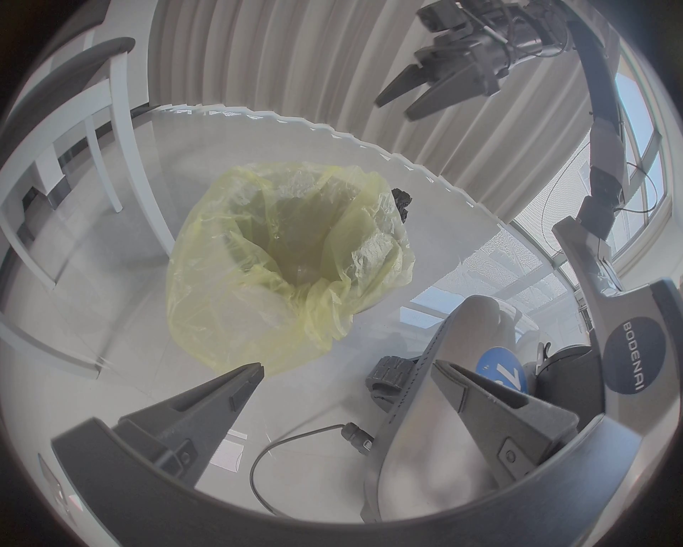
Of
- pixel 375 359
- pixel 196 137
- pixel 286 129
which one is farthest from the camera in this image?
pixel 286 129

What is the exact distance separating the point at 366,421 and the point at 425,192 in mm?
1104

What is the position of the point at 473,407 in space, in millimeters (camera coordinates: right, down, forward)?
(50, 50, 50)

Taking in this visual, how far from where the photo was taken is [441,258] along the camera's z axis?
67.1cm

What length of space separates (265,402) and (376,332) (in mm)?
282

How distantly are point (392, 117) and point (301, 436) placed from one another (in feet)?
4.92

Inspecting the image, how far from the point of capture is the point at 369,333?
418 millimetres

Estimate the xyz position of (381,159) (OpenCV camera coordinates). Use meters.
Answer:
(0.255, -0.711, 1.029)

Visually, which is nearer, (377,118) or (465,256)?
(465,256)

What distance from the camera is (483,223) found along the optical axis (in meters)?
1.05

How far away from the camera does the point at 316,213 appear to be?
26.4 cm

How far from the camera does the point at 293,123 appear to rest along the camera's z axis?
39.68 inches

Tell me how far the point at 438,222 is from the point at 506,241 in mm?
788

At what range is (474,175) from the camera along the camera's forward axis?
3.426 ft

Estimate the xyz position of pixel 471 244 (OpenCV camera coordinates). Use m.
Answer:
(0.669, -0.145, 0.815)

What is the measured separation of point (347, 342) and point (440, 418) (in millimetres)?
262

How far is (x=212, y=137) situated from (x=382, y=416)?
1.26 meters

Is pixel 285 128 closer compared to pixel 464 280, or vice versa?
pixel 464 280

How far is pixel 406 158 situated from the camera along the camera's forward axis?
110.9cm

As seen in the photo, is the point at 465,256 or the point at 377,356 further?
the point at 465,256

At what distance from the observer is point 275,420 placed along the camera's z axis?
262 mm

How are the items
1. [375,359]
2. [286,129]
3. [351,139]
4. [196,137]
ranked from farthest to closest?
[351,139], [286,129], [196,137], [375,359]

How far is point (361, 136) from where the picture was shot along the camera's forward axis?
106.8 centimetres
